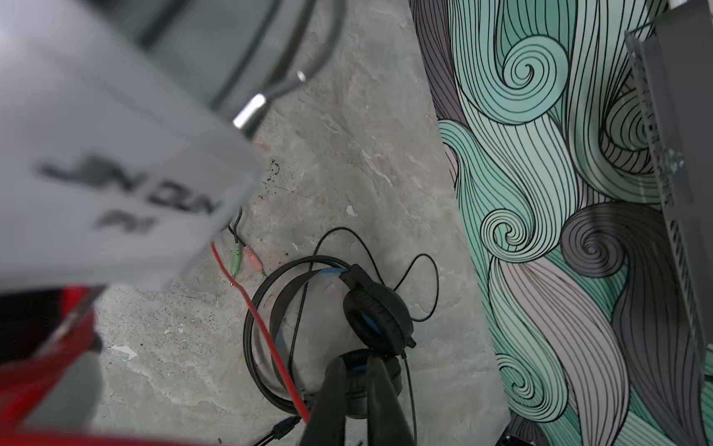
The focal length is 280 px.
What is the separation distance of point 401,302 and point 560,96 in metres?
0.446

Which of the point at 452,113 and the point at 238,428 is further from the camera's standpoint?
the point at 452,113

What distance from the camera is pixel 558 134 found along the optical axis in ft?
1.665

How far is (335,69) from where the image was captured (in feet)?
1.578

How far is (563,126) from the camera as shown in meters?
0.498

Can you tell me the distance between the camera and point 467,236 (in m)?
0.679

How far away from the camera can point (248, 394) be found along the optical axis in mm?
343

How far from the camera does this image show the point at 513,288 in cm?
62.9

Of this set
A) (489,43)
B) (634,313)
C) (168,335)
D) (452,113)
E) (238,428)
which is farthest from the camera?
(452,113)

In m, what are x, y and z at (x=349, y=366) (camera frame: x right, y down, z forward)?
(-0.009, 0.186, 0.392)

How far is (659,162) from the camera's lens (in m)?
0.314

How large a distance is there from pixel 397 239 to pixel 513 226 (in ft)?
0.888

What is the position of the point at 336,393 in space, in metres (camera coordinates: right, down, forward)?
(-0.005, 0.044, 0.079)

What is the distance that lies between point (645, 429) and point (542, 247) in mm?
333

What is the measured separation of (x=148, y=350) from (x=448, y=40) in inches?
28.75

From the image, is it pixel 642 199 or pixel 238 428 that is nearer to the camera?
pixel 238 428

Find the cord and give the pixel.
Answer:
(274,353)

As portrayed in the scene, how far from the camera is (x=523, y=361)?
2.125 ft
